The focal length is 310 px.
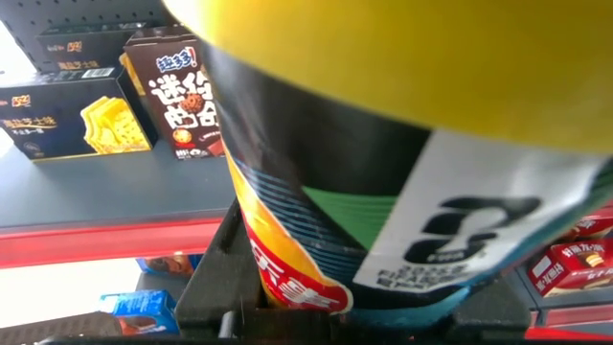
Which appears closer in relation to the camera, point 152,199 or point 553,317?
point 152,199

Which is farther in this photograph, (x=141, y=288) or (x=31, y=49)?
(x=141, y=288)

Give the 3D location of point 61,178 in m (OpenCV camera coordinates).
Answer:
(-0.298, 0.000, 0.381)

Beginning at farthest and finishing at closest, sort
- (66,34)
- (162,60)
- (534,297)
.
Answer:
(534,297)
(66,34)
(162,60)

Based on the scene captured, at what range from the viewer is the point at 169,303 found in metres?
0.60

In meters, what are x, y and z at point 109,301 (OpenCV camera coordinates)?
(-0.370, 0.231, 0.590)

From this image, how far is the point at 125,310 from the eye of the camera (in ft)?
1.88

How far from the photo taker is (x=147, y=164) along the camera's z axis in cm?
39.4

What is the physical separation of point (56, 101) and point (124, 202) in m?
0.14

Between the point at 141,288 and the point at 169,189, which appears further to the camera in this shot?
the point at 141,288

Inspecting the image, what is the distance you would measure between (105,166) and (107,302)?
33.9 centimetres

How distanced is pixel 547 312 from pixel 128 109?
84.1cm

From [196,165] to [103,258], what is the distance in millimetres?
142

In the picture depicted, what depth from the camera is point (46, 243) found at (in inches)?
12.98

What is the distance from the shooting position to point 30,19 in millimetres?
442

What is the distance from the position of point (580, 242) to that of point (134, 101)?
2.712ft

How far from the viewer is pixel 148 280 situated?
0.69m

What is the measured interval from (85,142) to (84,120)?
3.6 centimetres

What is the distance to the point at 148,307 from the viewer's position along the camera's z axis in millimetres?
577

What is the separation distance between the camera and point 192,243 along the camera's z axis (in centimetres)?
33.9

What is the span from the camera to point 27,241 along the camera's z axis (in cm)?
32.7

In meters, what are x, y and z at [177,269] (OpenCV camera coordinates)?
(-0.282, 0.201, 0.693)

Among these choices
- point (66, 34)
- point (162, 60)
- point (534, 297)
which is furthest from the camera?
point (534, 297)
